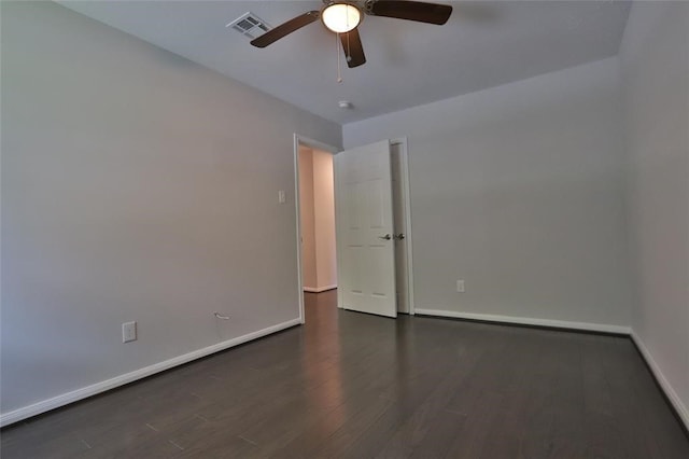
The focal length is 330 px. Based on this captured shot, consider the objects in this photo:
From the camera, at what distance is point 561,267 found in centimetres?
302

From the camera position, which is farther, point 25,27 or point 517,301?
point 517,301

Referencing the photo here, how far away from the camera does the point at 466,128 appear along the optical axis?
350 cm

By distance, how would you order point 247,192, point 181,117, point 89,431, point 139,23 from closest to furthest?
point 89,431
point 139,23
point 181,117
point 247,192

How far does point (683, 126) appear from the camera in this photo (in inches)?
57.2

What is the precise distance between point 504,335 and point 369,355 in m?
1.26

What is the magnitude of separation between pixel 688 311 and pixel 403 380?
1.44 metres

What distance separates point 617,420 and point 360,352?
1.58 m

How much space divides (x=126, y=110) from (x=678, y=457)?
3456 mm

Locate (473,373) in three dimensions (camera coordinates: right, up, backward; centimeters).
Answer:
(84, -94, -220)

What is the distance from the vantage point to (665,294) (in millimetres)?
1802

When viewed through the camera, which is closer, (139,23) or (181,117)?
(139,23)

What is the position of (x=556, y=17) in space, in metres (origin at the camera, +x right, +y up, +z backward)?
(1.42, 1.42, -2.25)

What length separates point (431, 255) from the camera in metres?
3.72

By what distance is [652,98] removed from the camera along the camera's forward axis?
6.20 ft

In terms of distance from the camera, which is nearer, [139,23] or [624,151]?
[139,23]

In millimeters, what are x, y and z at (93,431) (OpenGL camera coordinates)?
(-1268, -1019, -1688)

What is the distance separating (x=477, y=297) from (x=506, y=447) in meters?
2.13

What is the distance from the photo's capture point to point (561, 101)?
3.03 m

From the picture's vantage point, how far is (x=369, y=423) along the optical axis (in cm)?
165

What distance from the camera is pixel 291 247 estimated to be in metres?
3.52

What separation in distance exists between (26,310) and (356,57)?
2391 mm

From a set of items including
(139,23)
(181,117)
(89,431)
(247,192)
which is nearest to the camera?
(89,431)
